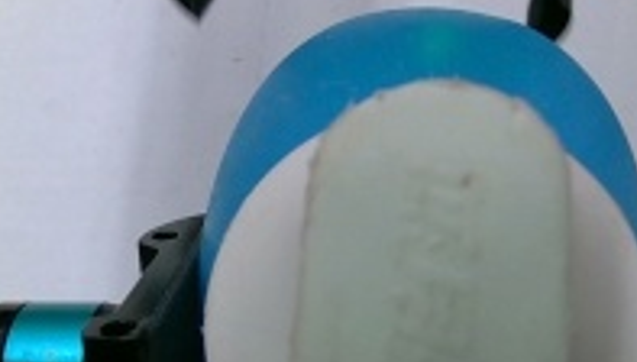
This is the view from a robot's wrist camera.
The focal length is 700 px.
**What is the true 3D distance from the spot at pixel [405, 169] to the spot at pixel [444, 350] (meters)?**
0.017 meters

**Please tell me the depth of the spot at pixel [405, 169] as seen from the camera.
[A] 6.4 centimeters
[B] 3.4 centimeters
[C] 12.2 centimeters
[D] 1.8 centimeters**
[A]

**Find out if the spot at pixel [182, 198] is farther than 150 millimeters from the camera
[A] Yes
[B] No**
[A]

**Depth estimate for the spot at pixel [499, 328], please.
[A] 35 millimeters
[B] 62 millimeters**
[B]

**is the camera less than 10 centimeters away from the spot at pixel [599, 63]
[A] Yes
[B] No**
[B]

